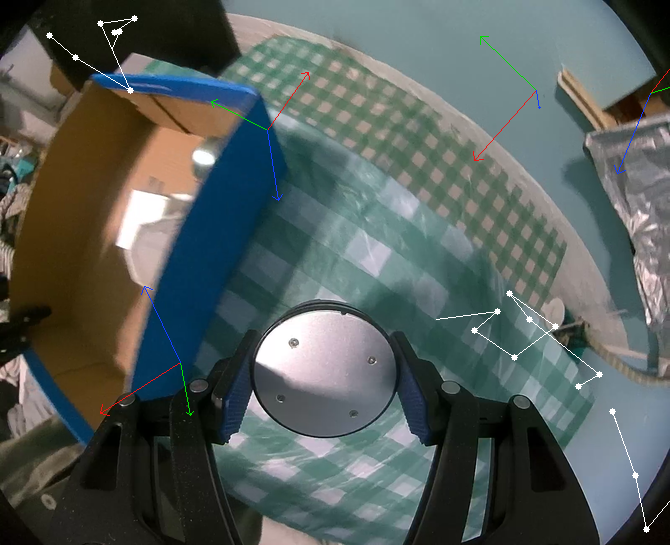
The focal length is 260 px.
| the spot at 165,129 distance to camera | 0.229 m |
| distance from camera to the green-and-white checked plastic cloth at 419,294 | 0.221 m |
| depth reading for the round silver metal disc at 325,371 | 0.097 m |
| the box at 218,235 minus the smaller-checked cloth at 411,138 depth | -0.389 m |
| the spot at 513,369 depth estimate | 0.215 m |
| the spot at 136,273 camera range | 0.148 m |
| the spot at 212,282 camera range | 0.192 m |
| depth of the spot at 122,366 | 0.221 m |
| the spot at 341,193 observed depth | 0.225 m |
